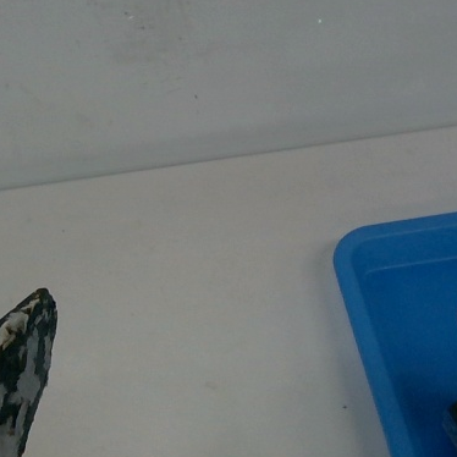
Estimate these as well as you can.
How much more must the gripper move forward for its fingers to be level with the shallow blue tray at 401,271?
21.9 cm
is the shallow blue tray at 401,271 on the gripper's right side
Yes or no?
yes
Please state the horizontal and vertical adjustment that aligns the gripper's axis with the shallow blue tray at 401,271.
right: 13.3 cm / down: 17.6 cm
